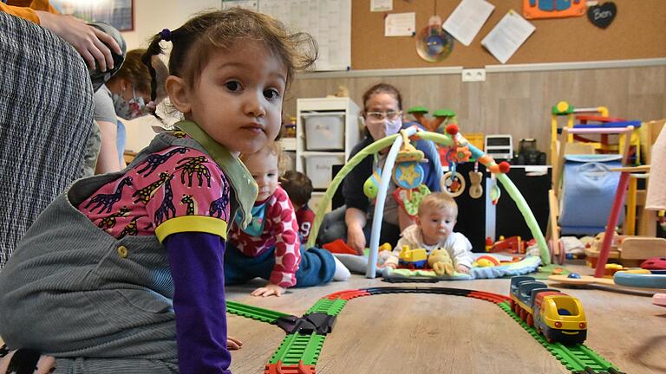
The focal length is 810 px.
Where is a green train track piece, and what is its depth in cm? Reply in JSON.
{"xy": [254, 312], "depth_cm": 200.1}
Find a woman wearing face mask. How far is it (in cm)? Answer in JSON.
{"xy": [353, 183], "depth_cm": 313.8}
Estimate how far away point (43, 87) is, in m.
1.655
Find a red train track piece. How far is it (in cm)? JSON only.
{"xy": [348, 294], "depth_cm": 225.1}
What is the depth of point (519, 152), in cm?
401.2
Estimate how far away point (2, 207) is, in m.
1.632
